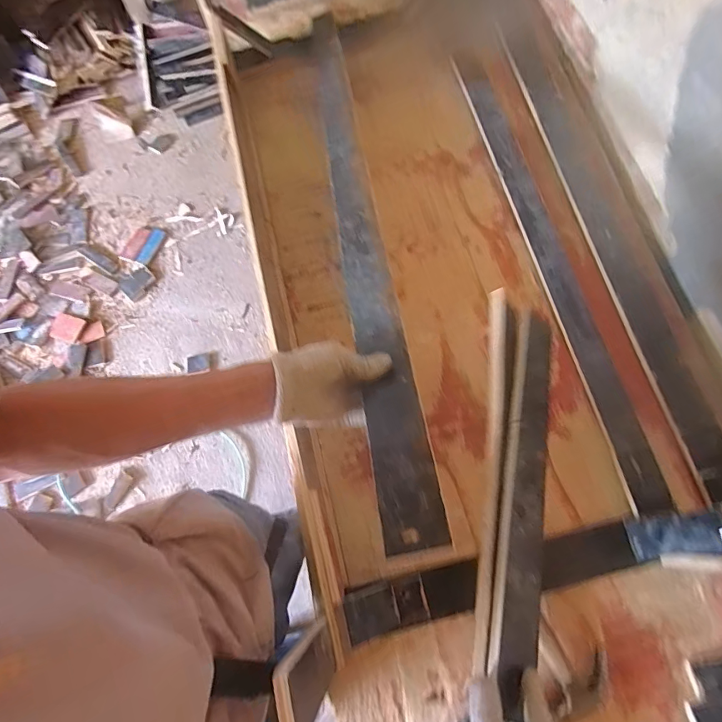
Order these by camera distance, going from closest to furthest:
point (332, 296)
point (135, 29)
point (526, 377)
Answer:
point (526, 377)
point (332, 296)
point (135, 29)

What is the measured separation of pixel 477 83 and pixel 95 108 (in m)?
1.867

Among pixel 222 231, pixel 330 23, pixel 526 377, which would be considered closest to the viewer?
pixel 526 377

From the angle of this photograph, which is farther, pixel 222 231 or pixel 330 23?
pixel 222 231

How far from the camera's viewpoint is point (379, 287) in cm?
57.4

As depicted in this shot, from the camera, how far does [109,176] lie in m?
2.053

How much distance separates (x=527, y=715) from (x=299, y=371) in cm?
38.6

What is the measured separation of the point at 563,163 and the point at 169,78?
1.836 metres

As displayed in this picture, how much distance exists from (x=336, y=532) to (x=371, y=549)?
0.223 feet

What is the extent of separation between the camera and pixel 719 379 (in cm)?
81.1

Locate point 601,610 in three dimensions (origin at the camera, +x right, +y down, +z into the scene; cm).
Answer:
(38.6, 40.1, 67.1)

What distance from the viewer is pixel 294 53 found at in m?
1.223

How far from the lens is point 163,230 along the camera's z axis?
1912 mm

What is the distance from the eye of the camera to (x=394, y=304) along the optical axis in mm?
555

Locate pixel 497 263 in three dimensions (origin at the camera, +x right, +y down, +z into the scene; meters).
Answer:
(0.286, -0.198, 0.942)

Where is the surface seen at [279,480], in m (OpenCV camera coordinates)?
(-0.276, 0.413, 1.487)

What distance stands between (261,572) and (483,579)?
0.778 ft

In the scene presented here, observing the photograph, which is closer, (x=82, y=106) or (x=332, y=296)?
(x=332, y=296)

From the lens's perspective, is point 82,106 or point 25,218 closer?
point 25,218

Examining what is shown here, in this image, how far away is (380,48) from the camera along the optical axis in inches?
47.71

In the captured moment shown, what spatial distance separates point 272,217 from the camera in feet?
3.434

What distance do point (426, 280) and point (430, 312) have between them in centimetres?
7.5

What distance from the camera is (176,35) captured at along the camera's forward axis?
2.082m
